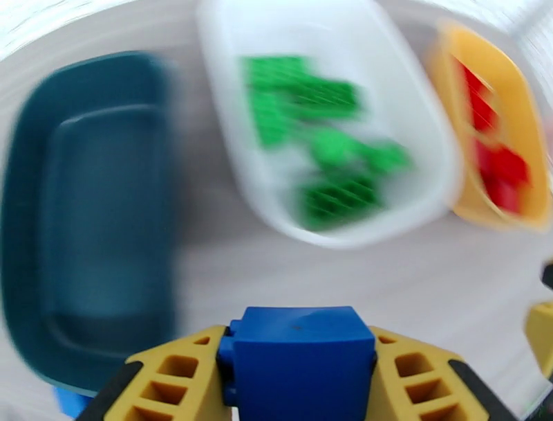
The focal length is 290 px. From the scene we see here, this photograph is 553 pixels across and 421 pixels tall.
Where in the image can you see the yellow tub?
(450,82)

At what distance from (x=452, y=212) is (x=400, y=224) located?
0.133 meters

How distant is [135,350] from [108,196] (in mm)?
125

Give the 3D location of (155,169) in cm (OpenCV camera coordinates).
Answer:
(-10.4, -2.9, 21.8)

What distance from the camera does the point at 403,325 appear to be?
0.227 metres

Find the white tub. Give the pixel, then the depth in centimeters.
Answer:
(422, 201), 18.8 centimeters

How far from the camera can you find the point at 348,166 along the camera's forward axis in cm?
23.0

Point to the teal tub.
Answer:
[27, 208]

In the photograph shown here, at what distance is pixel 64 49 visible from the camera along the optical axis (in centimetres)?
23.3

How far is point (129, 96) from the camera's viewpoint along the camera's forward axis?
0.214 metres

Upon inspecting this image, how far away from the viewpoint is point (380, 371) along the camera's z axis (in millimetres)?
60

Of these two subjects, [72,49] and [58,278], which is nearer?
[58,278]

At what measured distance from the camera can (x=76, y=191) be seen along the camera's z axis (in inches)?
7.93

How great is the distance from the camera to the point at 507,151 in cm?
23.7

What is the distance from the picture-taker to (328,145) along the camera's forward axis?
0.224 metres

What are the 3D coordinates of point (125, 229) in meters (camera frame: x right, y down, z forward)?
(-0.125, 0.019, 0.204)

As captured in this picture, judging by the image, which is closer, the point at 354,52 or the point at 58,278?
the point at 58,278

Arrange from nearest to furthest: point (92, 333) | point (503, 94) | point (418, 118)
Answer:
1. point (92, 333)
2. point (418, 118)
3. point (503, 94)

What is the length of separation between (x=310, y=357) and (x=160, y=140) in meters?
0.214

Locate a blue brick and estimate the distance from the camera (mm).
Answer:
(298, 346), 63 mm

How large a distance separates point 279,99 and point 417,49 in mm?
229
